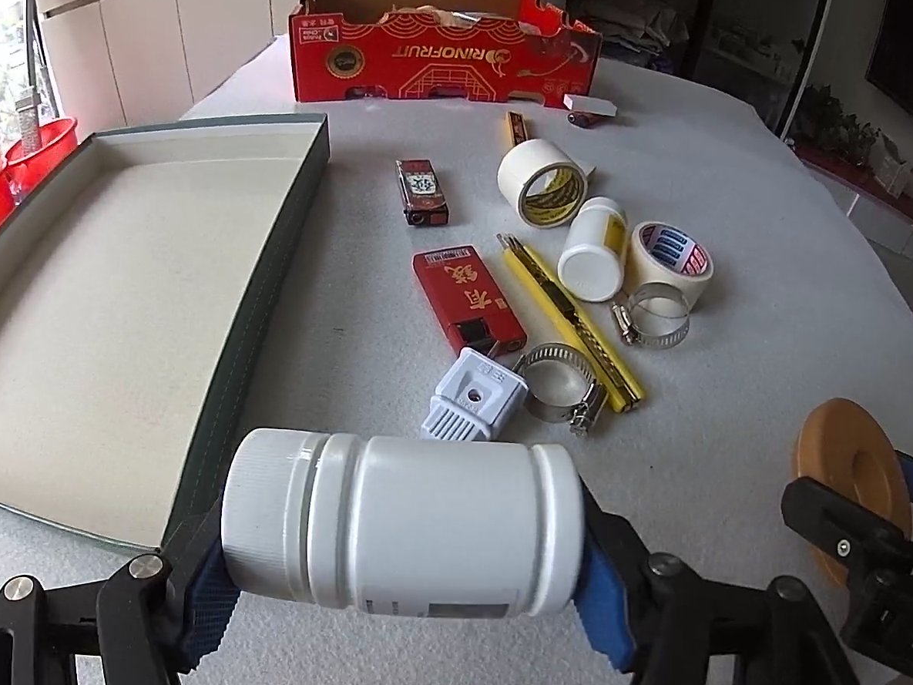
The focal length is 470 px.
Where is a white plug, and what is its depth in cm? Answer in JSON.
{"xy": [478, 395], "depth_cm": 18.2}
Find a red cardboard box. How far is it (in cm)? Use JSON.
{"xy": [358, 41], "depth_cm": 34.7}
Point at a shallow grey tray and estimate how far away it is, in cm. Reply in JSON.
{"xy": [75, 384], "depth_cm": 18.4}
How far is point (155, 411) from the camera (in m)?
0.180
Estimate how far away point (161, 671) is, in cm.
5.0
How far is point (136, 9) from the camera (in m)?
0.929
